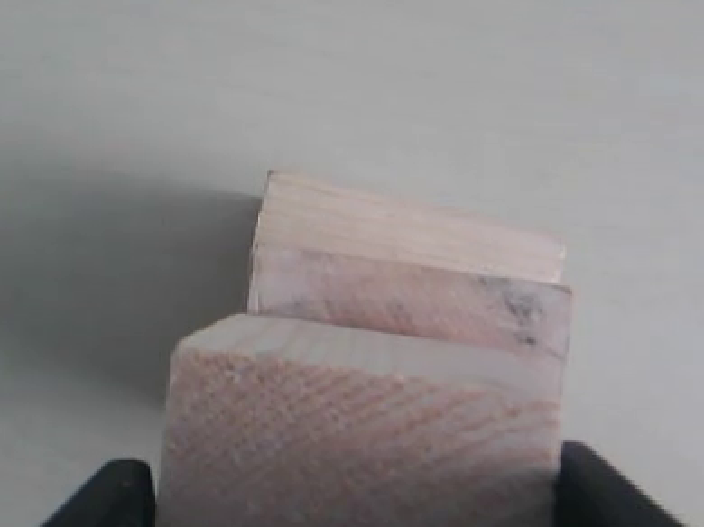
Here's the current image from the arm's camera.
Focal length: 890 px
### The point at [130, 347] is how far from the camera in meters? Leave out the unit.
0.302

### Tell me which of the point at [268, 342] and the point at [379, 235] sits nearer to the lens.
point at [268, 342]

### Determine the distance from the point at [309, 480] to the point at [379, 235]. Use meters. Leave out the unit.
0.125

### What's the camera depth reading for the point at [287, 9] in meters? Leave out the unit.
0.310

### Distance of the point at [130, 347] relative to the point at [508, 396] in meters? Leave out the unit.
0.218

